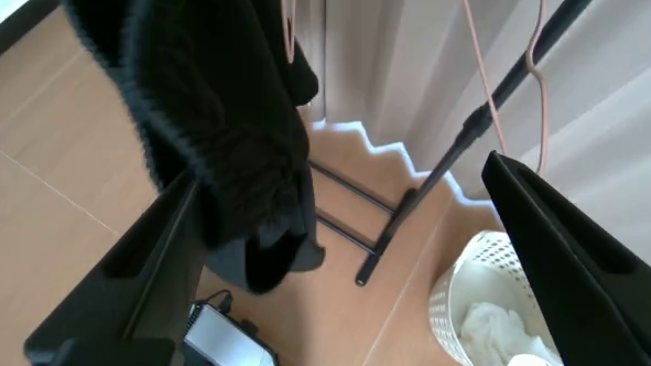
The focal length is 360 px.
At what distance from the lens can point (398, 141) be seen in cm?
140.4

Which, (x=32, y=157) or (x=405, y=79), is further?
(x=32, y=157)

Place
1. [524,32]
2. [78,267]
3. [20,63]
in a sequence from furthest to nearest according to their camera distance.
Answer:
1. [20,63]
2. [78,267]
3. [524,32]

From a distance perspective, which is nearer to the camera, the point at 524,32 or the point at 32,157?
the point at 524,32

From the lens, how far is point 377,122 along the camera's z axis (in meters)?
1.278

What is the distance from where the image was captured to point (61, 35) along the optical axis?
5.296 ft

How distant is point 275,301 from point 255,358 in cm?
32.8

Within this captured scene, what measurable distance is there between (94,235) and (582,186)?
1.630 m

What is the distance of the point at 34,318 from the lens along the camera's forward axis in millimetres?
1205

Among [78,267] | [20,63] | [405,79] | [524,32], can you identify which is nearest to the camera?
[524,32]

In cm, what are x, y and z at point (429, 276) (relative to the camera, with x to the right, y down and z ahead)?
(37.6, 33.6, 128.7)

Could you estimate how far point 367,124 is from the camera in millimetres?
1345

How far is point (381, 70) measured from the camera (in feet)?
3.339

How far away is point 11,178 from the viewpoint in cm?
137.5

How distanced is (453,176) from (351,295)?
1.956ft

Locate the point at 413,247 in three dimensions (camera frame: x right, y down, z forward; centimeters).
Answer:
(32.9, 23.8, 132.3)

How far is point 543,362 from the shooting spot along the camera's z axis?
84.4 centimetres

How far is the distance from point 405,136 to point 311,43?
0.518 m

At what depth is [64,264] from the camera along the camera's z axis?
126.9cm

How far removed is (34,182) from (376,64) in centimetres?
135.7

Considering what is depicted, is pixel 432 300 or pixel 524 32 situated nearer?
pixel 524 32

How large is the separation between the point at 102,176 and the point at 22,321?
547mm

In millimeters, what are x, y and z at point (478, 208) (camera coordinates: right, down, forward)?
(596, 100, 1377)
